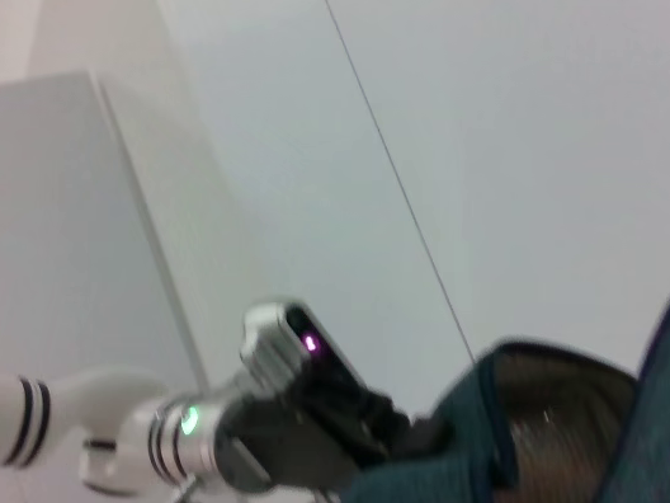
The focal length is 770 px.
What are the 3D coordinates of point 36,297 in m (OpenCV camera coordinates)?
(-0.592, 0.092, 1.520)

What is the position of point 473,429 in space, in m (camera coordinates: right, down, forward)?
(0.054, 0.069, 0.300)

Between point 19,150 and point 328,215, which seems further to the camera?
point 19,150

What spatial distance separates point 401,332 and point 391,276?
68 millimetres

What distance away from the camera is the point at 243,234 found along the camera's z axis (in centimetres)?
122.6

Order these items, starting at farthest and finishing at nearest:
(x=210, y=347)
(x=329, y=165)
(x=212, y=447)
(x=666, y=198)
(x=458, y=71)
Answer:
1. (x=210, y=347)
2. (x=329, y=165)
3. (x=458, y=71)
4. (x=666, y=198)
5. (x=212, y=447)

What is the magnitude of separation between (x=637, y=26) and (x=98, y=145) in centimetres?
129.5

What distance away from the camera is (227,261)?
1310mm

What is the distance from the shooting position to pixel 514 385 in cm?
30.5

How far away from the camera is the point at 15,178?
5.165ft

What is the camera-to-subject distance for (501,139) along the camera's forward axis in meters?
0.708

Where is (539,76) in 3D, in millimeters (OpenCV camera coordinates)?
(173, -147, 659)

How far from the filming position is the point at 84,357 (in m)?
1.517

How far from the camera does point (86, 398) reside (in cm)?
53.3

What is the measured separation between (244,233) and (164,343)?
475 millimetres

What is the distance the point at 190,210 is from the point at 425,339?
66.9 centimetres

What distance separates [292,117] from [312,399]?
0.684 metres

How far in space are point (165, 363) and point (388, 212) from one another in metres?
0.846

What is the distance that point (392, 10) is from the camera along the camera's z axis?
0.786 m

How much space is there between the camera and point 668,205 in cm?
59.3

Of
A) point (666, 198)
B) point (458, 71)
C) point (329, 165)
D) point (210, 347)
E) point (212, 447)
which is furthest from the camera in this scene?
point (210, 347)

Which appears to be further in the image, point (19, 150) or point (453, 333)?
point (19, 150)
